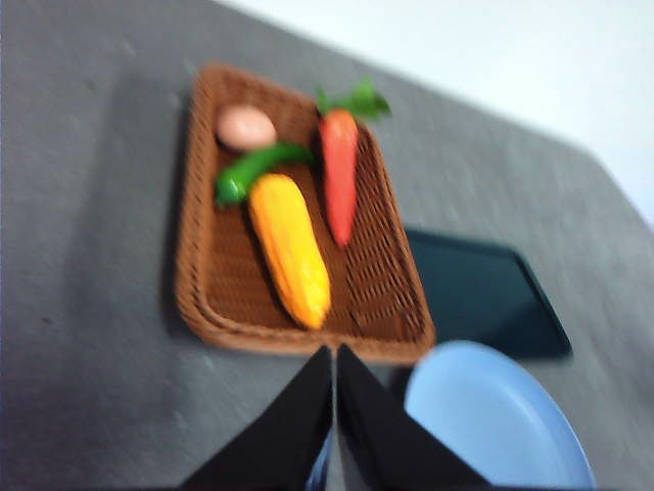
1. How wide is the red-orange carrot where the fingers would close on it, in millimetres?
33
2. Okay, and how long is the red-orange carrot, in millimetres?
138
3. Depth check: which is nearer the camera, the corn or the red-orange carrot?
corn
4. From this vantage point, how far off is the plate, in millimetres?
427
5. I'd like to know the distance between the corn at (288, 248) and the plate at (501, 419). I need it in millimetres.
256
